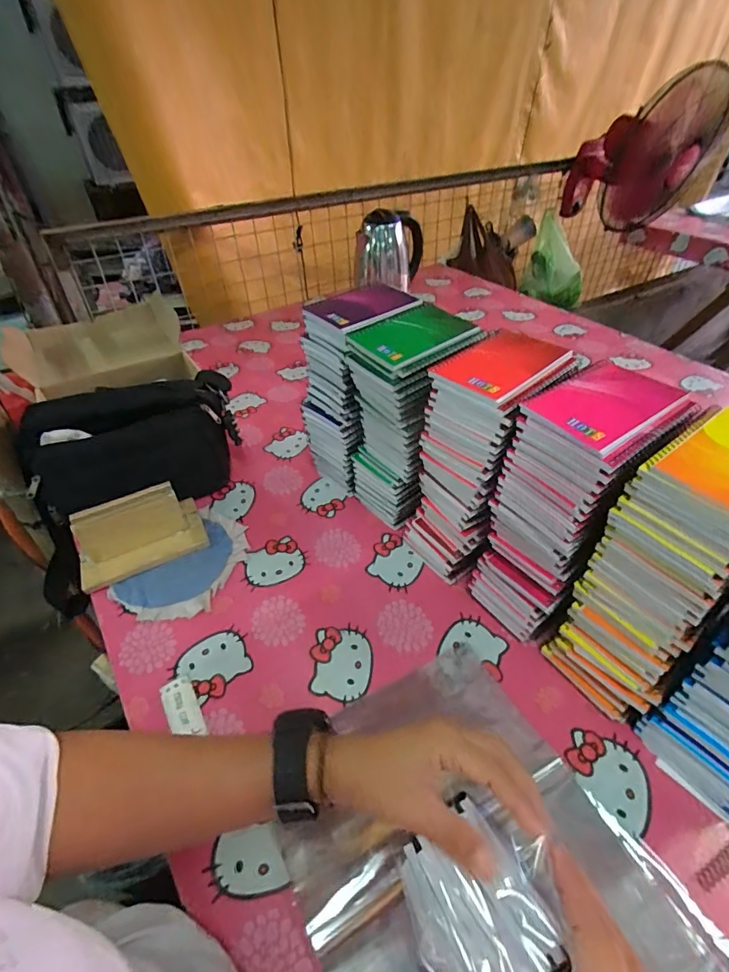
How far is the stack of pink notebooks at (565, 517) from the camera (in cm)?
48.8
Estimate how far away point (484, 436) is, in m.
0.493
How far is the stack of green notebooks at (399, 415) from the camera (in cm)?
60.5
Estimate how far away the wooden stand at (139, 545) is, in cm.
61.9
